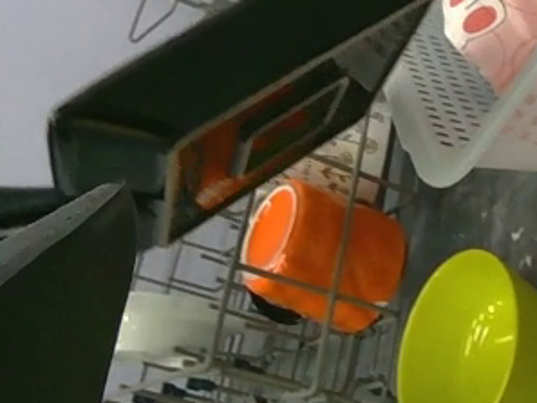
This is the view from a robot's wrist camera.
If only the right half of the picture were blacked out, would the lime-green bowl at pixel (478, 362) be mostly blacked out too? yes
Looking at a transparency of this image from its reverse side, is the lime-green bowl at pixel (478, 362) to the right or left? left
